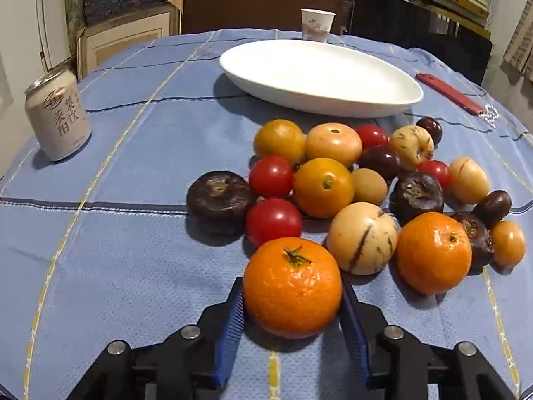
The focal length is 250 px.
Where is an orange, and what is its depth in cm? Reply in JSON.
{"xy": [291, 282], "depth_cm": 9.4}
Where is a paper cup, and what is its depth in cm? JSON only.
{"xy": [316, 22], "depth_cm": 39.8}
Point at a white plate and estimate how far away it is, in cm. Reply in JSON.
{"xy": [312, 77], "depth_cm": 30.0}
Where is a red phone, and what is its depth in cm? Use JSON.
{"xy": [452, 93], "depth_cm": 36.7}
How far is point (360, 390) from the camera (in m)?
0.099
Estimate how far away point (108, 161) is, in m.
0.181
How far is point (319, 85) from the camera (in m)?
0.282
